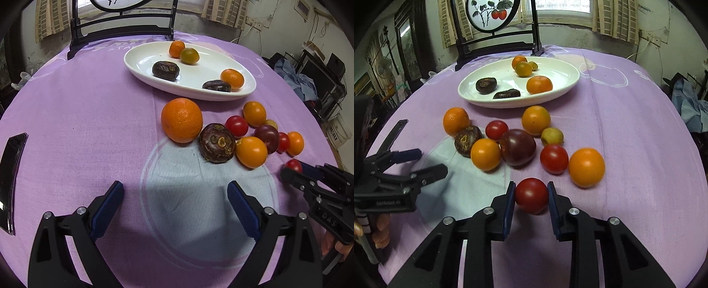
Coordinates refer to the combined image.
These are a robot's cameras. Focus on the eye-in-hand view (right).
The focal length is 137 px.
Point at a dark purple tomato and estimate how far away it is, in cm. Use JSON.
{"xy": [517, 147], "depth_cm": 13.1}
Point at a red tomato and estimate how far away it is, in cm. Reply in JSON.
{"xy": [531, 195], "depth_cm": 10.4}
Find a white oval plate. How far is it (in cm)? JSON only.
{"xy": [560, 73], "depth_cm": 27.7}
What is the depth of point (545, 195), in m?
0.11
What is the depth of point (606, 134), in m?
0.17
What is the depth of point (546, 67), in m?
0.30
